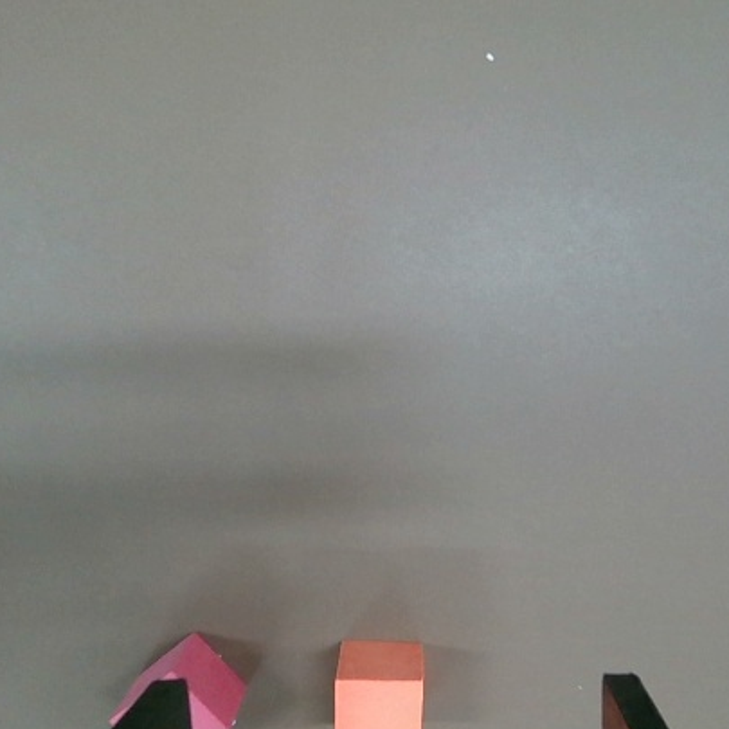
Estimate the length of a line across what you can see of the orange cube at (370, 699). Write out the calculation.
Real size ~ 6.0 cm
Opposite edges: (335, 699), (422, 699)
Apparent size = 422 - 335 = 87 px
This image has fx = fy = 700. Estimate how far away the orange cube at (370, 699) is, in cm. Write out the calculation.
Depth = focal length * real size / apparent size = 700 * 6.0 / 87 = 48.3 cm
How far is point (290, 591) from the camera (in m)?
0.525
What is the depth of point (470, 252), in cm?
48.2
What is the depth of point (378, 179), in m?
0.470
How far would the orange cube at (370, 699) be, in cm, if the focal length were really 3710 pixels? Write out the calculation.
Depth = focal length * real size / apparent size = 3710 * 6.0 / 87 = 255.9 cm
